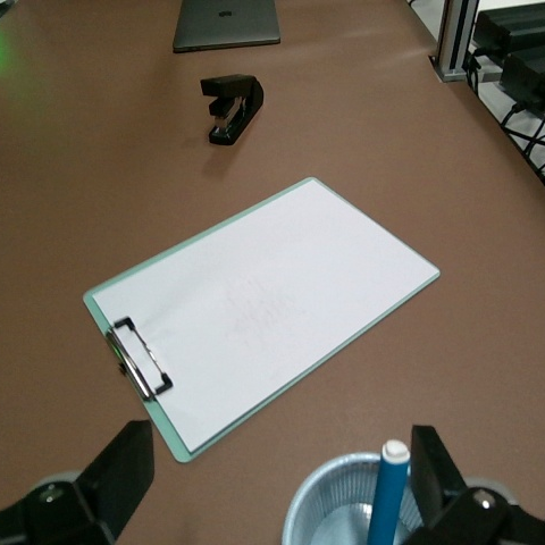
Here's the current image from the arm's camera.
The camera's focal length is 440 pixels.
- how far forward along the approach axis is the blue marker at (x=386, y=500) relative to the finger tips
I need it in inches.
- Roughly 2.4 in
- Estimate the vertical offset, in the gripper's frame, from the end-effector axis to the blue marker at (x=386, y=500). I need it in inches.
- Down 2.7 in
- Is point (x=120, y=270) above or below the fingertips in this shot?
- Above
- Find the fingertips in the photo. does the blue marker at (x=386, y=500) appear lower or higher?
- Lower
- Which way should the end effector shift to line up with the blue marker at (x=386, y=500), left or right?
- Right
